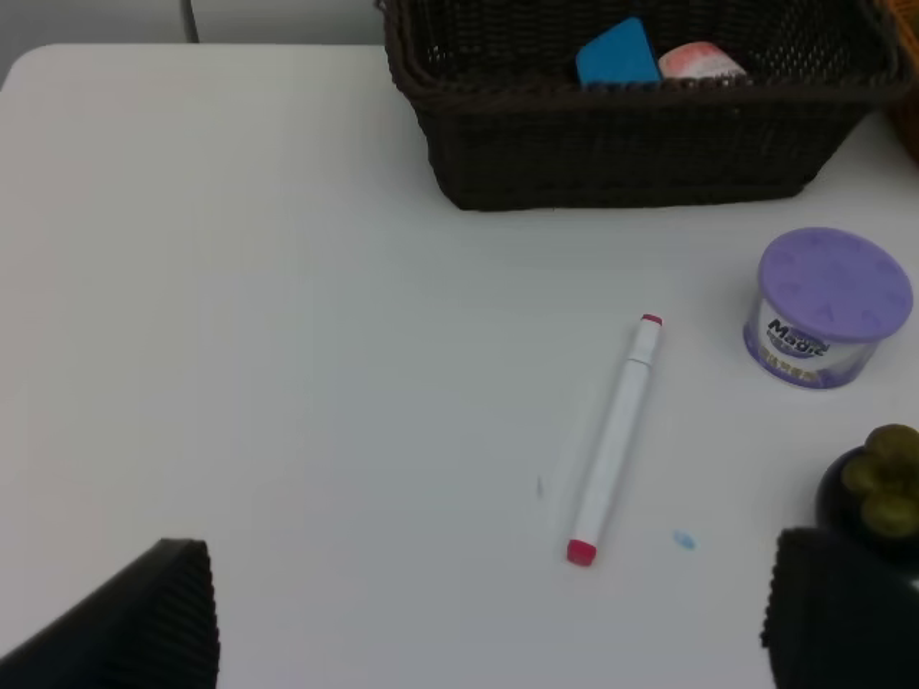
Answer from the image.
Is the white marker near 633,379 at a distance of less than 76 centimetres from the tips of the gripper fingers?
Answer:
yep
